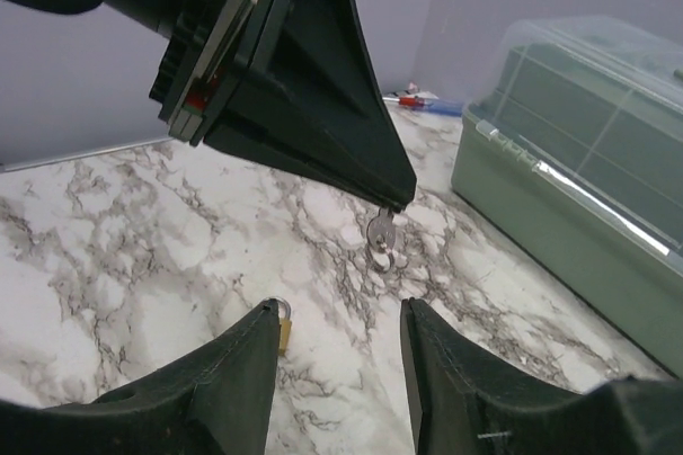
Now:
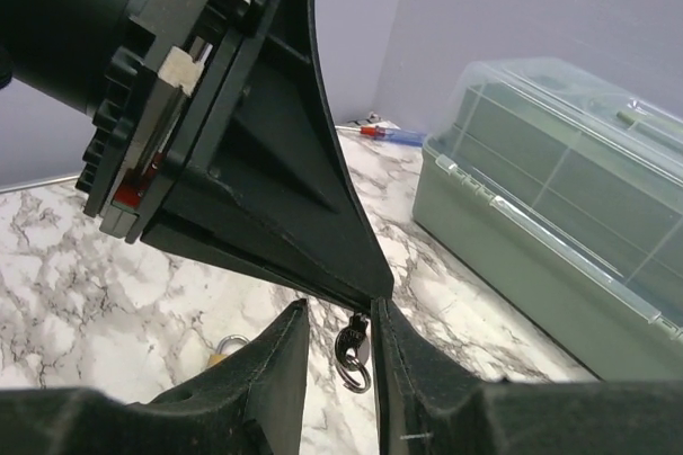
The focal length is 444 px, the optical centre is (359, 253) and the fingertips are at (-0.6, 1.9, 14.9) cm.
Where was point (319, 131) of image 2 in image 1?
[352, 48]
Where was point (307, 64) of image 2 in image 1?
out of view
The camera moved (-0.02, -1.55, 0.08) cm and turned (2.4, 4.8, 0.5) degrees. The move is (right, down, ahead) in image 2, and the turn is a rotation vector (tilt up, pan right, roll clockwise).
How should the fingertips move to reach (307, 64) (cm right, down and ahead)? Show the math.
Same point in image 1: out of view, so can't triangulate
Depth by eye ≈ 14.3 cm
Right of the camera = (x − centre x) × depth / focal length = (307 − 359) × 14.3 / 444 = -1.7 cm
Down from the camera = (y − centre y) × depth / focal length = (64 − 253) × 14.3 / 444 = -6.1 cm
Offset = (right, down, depth) − fingertips = (-1.7, -6.1, 14.3) − (-0.6, 1.9, 14.9) = (-1.1, -8.0, -0.6) cm
Would closing now pinch that exact spot? no
